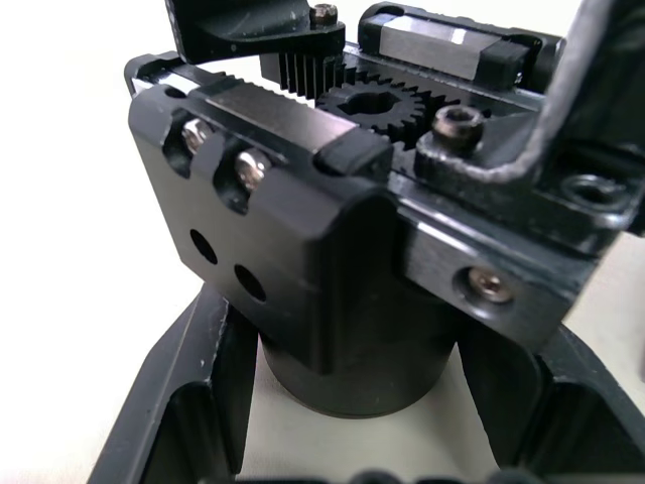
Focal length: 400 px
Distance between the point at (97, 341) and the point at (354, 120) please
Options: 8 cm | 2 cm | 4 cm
8 cm
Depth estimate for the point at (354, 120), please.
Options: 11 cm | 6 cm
6 cm
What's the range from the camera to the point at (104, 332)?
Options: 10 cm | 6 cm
10 cm
